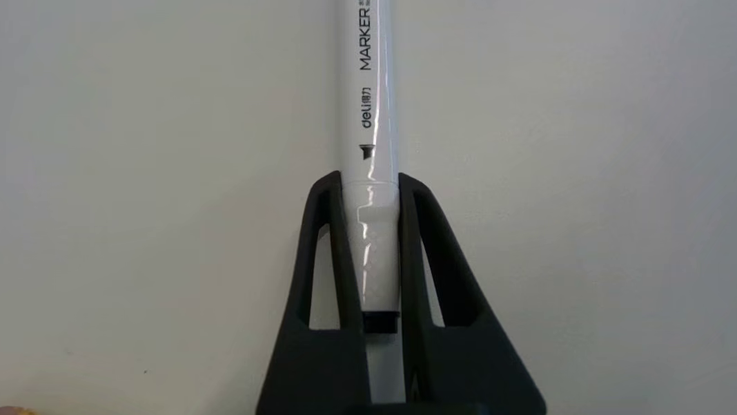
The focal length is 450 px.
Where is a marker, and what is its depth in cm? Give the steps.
Position in the image: (370, 193)
Edge pixels: (342, 144), (397, 142)
Size in the image = √((397 − 342)² + (144 − 142)²) = 55 px
Physical size ≈ 1.5 cm
Distance = focal length × physical size / size in the image = 450 × 1.5 / 55 = 12.3 cm
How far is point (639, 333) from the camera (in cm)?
11.1
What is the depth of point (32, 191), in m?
0.133
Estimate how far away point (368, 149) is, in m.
0.117
